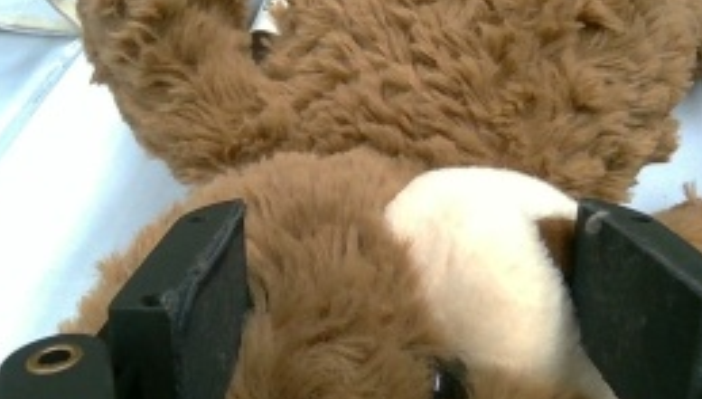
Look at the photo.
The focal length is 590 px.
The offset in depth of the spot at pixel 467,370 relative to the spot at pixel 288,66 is -7.7 cm.
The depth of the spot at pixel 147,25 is 16.6 cm.
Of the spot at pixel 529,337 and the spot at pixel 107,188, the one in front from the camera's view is the spot at pixel 529,337.
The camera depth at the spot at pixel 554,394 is 9.0 cm.
